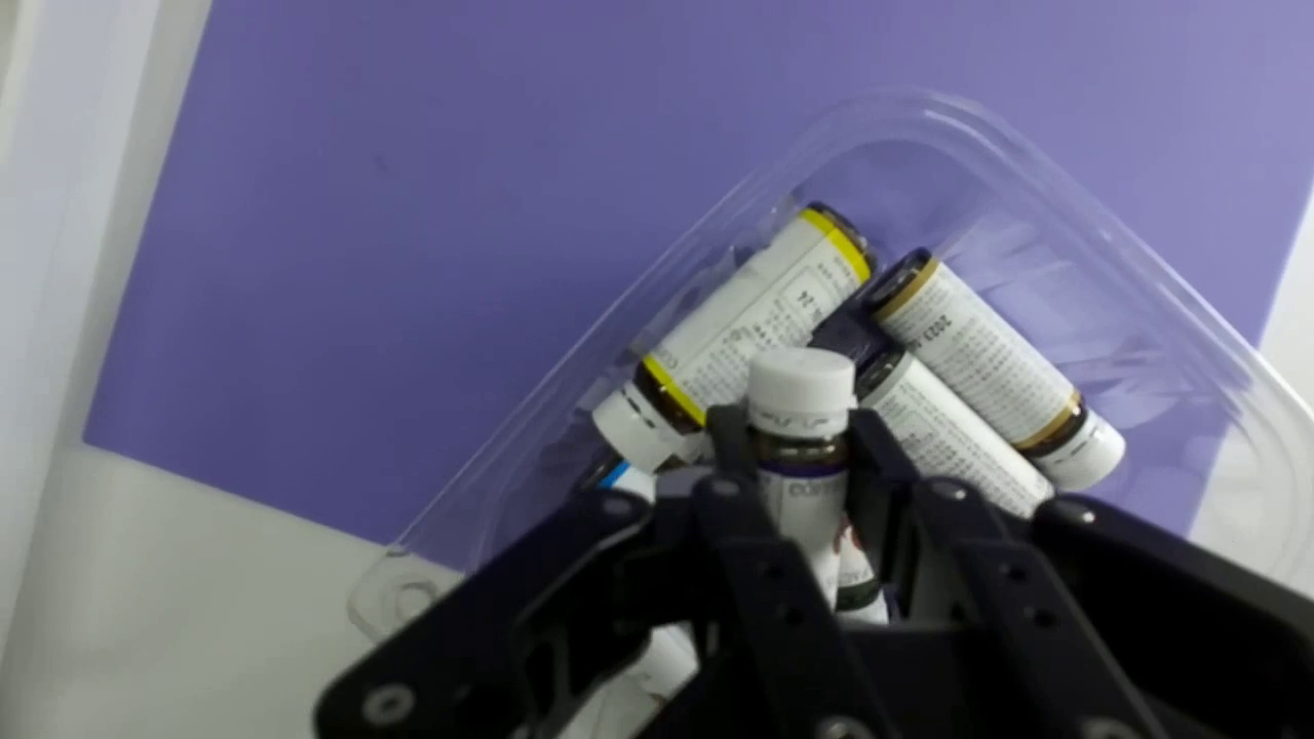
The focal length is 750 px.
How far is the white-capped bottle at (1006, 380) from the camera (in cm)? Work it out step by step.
True size: about 8.2 cm
Edge pixels: (887, 273), (1110, 474)
Apparent size = sqrt((1110 - 887)^2 + (474 - 273)^2) = 300 px
Depth = focal length * true size / apparent size = 750 * 8.2 / 300 = 20.5 cm
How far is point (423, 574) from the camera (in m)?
0.233
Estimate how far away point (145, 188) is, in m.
0.229
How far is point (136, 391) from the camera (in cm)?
23.2
